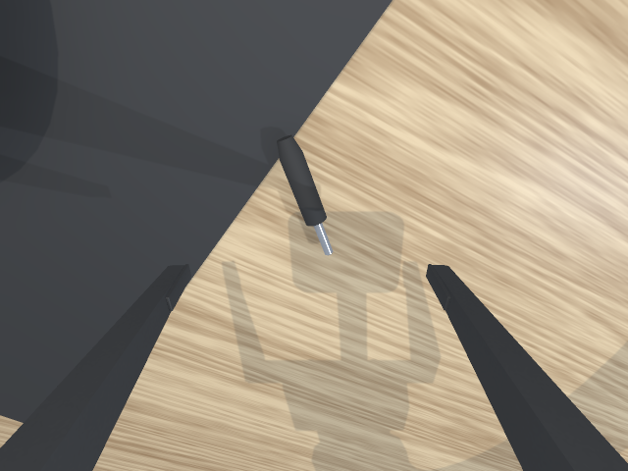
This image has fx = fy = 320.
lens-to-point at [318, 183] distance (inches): 5.3
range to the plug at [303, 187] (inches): 4.9
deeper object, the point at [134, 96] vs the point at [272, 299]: point at [272, 299]
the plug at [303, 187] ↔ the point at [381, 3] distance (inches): 2.6
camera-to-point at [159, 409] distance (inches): 8.3
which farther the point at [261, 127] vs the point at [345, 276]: point at [345, 276]
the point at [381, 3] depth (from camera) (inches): 4.1
